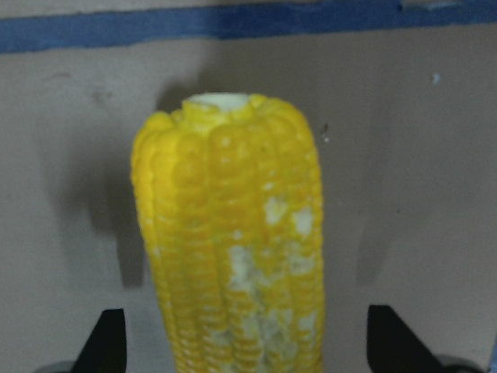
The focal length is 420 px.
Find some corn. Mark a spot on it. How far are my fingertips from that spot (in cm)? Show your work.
Where the fingertips would meet: at (243, 319), depth ≈ 16.0 cm
Corn: at (227, 172), depth ≈ 9.8 cm
Forward = object depth − fingertip depth = 9.8 − 16.0 = -6.2 cm
Right of the fingertips ≈ -0.8 cm
Down from the fingertips ≈ -5.7 cm
Distance = √(forward² + right² + down²) = √((-6.2)² + (-0.8)² + (-5.7)²) = 8.5 cm
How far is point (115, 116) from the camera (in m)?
0.131
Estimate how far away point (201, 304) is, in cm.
10.9
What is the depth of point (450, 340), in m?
0.177
